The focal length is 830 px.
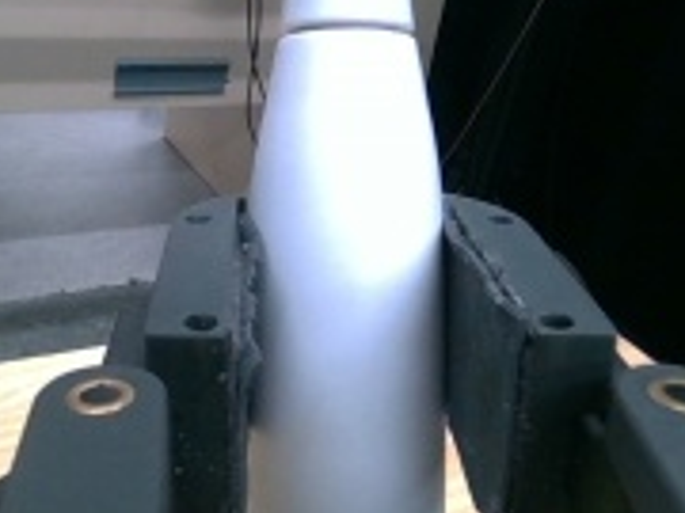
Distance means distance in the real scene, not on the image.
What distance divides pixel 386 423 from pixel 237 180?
161.0cm

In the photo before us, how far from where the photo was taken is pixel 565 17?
122.4cm

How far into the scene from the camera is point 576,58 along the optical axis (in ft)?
4.20

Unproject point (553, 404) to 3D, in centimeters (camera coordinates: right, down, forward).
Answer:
(1.9, 1.4, 8.0)

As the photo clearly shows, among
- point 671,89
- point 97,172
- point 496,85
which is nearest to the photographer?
point 671,89

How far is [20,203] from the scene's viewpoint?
158.9 centimetres

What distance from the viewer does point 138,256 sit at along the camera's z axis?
1511mm

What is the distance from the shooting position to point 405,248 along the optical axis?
98 millimetres

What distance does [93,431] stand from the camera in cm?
6.5

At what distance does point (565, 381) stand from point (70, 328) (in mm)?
1307

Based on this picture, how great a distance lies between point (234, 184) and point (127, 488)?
1670 mm

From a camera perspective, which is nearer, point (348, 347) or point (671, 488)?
point (671, 488)

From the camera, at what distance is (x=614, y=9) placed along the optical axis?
4.017 feet

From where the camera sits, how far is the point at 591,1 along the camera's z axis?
122.7 cm

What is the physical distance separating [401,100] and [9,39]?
4.034ft

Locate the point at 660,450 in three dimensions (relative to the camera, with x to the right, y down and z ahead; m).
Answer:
(0.024, 0.015, 0.068)

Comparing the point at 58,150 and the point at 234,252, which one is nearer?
the point at 234,252

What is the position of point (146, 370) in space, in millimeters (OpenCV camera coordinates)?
(-18, 11, 76)

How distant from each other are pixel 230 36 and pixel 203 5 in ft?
0.25

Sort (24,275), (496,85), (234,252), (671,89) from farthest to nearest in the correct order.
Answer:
(24,275) > (496,85) > (671,89) > (234,252)

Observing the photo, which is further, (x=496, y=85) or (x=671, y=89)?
(x=496, y=85)

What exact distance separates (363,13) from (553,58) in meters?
1.22

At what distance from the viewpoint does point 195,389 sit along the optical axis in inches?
3.02
